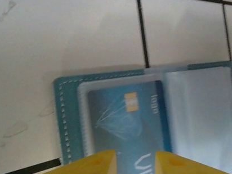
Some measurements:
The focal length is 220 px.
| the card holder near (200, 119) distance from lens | 16.1 cm |
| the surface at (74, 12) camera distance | 12.8 cm |
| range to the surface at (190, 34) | 17.4 cm |
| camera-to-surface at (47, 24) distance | 12.0 cm |
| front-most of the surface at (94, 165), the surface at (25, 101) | the surface at (94, 165) |
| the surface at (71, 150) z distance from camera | 11.8 cm |
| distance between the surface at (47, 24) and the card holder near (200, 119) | 12.1 cm |
